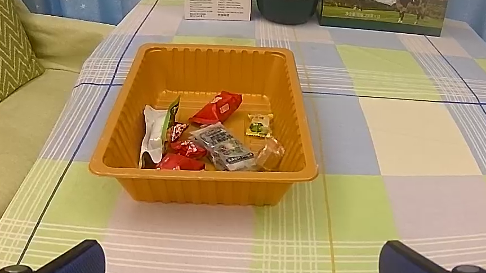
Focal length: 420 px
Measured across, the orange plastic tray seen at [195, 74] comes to 21.4 cm.
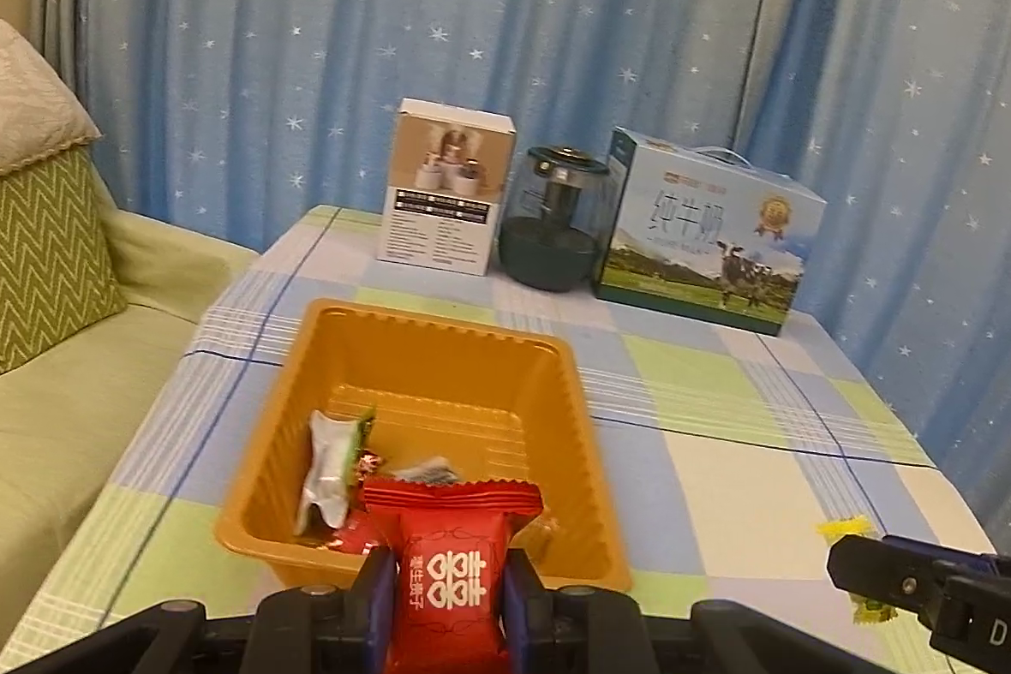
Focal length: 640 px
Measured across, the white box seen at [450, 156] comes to 13.4 cm.
